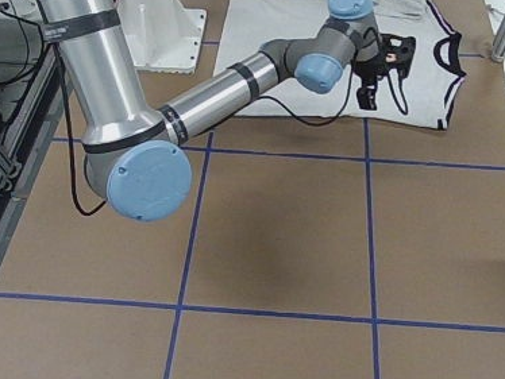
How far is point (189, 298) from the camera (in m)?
1.033
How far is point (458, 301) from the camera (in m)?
1.033
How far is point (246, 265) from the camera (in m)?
1.079
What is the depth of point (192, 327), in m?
1.001
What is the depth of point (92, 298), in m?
1.034
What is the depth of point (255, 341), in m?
0.981
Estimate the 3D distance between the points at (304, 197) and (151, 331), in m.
0.444
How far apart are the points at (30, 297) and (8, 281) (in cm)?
6.8
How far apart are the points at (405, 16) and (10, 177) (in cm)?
173.0
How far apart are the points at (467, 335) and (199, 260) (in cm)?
57.2
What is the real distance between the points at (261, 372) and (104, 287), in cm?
37.4
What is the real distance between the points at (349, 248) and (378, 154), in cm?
27.9
